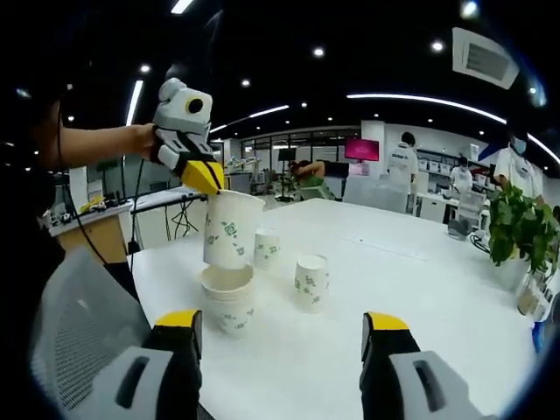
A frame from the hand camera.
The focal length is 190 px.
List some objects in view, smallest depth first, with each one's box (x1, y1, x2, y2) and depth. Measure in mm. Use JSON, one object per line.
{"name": "gray mesh chair", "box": [298, 186, 331, 200], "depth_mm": 2081}
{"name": "pink monitor screen", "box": [345, 138, 379, 161], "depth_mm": 2740}

